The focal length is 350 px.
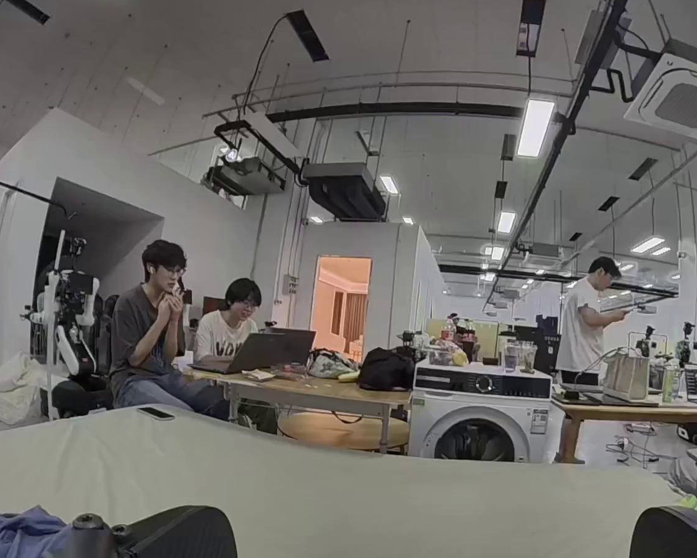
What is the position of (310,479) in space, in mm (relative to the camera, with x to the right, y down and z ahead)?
(-121, 510, 816)

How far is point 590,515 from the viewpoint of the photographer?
537 millimetres

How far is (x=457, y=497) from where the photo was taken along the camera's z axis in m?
0.713

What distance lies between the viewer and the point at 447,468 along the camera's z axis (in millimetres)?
934

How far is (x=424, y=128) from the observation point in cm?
672.6

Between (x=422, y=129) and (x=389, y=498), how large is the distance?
713.5 centimetres

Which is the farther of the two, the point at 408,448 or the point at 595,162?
the point at 595,162

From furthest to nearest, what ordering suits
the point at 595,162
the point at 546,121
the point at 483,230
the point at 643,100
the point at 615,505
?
1. the point at 483,230
2. the point at 595,162
3. the point at 546,121
4. the point at 643,100
5. the point at 615,505

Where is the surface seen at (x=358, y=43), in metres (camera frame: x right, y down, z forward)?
(-0.051, -3.623, 4.741)

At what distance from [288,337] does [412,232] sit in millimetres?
5280

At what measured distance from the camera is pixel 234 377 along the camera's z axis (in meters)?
1.379

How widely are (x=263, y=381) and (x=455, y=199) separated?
8.097 metres

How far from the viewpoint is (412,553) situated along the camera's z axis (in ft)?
1.570

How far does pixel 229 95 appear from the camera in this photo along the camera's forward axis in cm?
634.9

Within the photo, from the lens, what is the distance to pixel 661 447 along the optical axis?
223.9cm

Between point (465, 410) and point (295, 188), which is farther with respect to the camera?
point (295, 188)

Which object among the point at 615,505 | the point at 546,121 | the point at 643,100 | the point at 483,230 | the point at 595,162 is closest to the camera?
the point at 615,505

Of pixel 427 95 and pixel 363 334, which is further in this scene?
pixel 363 334

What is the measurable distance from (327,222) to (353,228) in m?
0.550

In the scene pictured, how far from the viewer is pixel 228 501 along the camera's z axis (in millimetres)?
639

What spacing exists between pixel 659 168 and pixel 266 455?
27.501ft

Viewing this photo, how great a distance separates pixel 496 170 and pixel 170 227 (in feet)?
21.784

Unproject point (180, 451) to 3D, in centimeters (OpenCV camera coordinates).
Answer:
(-51.8, 46.6, 88.5)
